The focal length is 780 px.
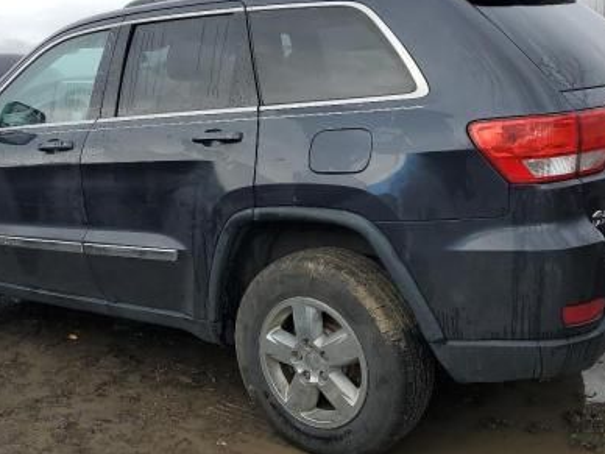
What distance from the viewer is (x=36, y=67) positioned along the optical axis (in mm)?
4145

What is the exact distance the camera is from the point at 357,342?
293 cm

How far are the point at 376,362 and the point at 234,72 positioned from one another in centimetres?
134

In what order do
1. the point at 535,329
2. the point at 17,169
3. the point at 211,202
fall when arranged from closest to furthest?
the point at 535,329
the point at 211,202
the point at 17,169

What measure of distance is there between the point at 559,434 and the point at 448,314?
97 centimetres

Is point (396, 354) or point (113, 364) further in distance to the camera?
point (113, 364)

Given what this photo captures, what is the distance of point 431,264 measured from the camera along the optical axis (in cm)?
274

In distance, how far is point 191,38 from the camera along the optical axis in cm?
349

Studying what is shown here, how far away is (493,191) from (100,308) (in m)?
2.15

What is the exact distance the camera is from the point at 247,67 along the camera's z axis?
3251 mm

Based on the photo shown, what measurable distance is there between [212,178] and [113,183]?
0.64 meters

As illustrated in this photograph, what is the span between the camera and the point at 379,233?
2.81m

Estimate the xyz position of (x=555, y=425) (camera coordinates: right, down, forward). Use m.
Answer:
(1.08, 0.84, 3.41)

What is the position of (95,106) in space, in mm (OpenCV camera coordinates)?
(-1005, -584, 3749)

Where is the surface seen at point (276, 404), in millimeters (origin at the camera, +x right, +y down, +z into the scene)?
(-106, 722, 3199)

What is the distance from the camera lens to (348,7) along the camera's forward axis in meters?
3.00

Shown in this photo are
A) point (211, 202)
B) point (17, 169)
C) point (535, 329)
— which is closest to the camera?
point (535, 329)

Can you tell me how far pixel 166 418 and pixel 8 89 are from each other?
2.02 m

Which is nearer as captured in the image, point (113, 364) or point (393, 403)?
point (393, 403)

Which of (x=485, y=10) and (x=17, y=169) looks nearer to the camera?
(x=485, y=10)

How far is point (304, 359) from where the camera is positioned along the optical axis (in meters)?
3.08

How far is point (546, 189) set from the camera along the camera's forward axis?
2.59 metres

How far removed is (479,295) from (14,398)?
2401mm
